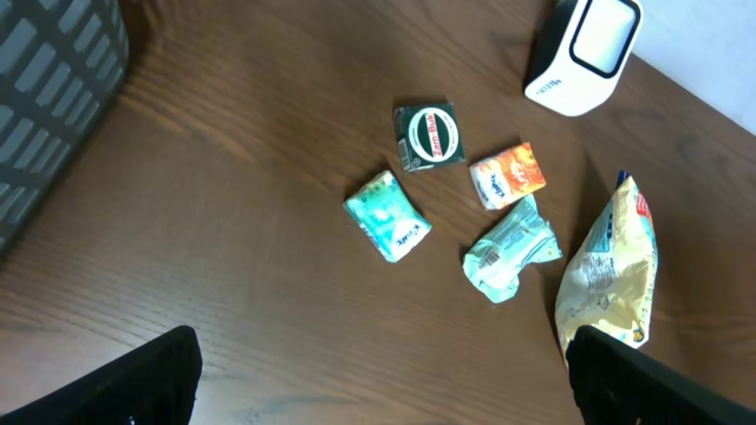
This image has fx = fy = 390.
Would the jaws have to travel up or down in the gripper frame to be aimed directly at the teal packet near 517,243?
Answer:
Down
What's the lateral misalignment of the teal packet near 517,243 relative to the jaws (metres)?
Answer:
Right by 0.144 m
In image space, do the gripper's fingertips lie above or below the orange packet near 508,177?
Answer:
Below
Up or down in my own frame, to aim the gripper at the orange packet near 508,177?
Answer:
Down
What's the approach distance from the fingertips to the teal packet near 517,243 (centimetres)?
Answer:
27.5 cm
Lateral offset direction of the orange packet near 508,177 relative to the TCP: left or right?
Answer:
Right
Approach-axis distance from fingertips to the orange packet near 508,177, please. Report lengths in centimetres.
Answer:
31.7 cm
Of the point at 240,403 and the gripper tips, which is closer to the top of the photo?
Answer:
The gripper tips
